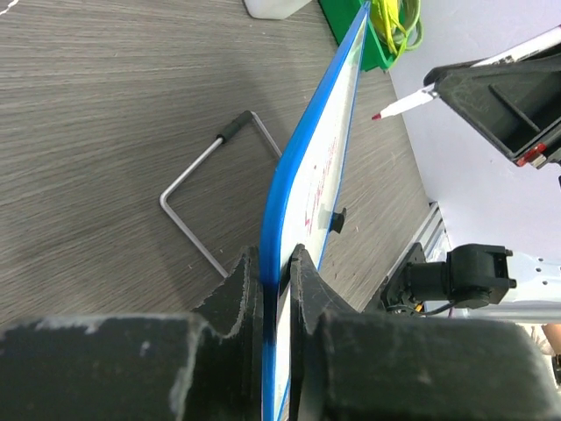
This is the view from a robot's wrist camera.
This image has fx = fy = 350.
How far into the scene is pixel [265, 304], counting from the camera? A rough figure will do. Answer: Around 108 millimetres
Along the viewing direction, how far away is pixel [188, 57]? A rough figure will do. Answer: Around 308 millimetres
What depth would a depth sensor at the camera report for pixel [348, 191]? A rough figure will do. Answer: Around 493 millimetres
Compared with pixel [10, 205], is pixel [79, 335] closer to the camera? Answer: Yes
How far from the camera would you say pixel [161, 261] is? A rough figure will do. Answer: Around 253 millimetres
how far away is pixel [172, 87] from the camera in this shot
A rough figure will do. Answer: Around 288 millimetres
